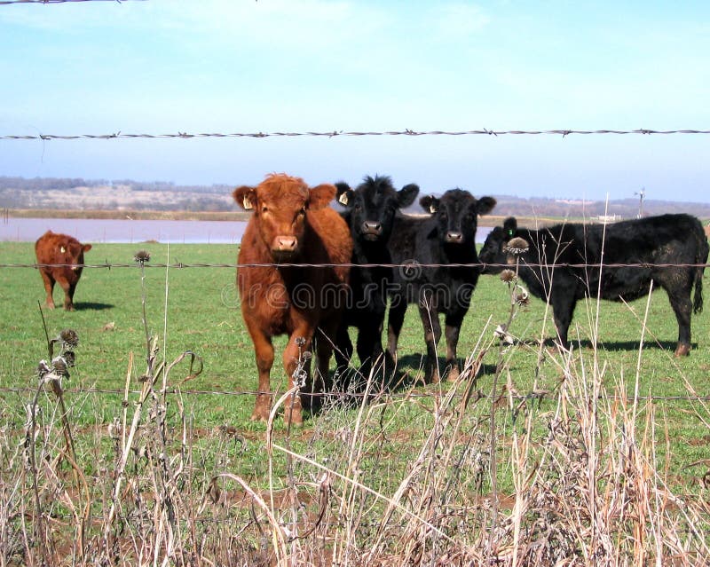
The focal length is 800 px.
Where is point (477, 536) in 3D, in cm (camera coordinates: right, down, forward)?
(48, 99, 313)

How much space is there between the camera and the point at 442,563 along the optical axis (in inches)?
113

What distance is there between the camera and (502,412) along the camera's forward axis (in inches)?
211

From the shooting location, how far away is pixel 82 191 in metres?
14.8

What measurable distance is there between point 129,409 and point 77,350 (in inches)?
192

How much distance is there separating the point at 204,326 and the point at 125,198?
2.43 m

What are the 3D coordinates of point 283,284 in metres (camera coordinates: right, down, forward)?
(-0.57, 0.01, 6.46)

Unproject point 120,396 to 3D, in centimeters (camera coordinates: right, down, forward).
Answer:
(-205, 99, 704)

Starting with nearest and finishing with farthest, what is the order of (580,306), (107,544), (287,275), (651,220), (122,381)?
(107,544) < (287,275) < (122,381) < (651,220) < (580,306)

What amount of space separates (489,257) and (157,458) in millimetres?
11943

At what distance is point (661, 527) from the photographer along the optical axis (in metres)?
2.84

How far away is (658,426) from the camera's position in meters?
5.74

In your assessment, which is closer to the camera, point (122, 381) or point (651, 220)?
point (122, 381)

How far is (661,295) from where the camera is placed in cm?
1700

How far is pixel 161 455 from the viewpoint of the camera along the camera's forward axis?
273cm

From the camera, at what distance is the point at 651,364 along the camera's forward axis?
907 cm

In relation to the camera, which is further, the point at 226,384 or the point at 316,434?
the point at 226,384

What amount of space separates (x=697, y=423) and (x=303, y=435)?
3074 mm

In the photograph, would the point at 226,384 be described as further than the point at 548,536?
Yes

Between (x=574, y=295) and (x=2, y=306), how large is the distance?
34.6ft

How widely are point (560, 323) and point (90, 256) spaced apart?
24.9m

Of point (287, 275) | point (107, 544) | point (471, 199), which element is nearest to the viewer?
point (107, 544)

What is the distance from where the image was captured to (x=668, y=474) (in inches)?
188
